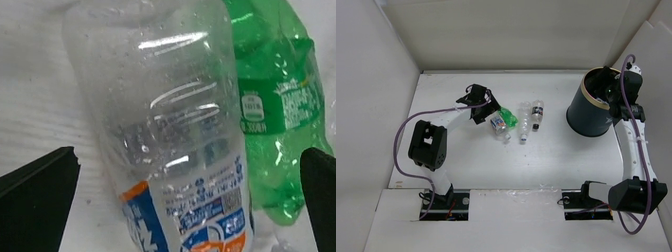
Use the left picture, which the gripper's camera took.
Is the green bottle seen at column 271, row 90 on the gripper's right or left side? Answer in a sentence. The green bottle seen at column 271, row 90 lies to the gripper's right.
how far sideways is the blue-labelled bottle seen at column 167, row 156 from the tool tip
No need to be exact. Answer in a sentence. To line the gripper up with the blue-labelled bottle seen at column 167, row 156, it needs to move 1 centimeter left.
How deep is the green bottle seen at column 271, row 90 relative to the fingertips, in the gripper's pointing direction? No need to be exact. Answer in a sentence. The approach depth from the fingertips to the green bottle seen at column 271, row 90 is about 4 centimeters.
